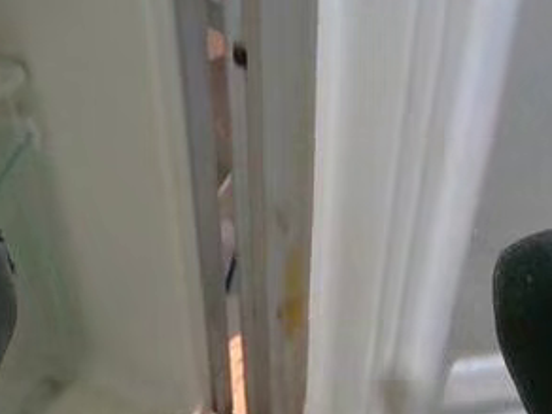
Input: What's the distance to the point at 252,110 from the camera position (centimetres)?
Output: Looks like 31.1 cm.
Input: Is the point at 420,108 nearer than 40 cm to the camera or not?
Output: Yes
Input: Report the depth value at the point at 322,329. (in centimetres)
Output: Somewhere near 37.0 cm.
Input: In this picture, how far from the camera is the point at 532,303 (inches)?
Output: Its depth is about 3.7 in.
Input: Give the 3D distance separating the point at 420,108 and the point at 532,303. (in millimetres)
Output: I'd say 136 mm.
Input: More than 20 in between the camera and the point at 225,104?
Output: No
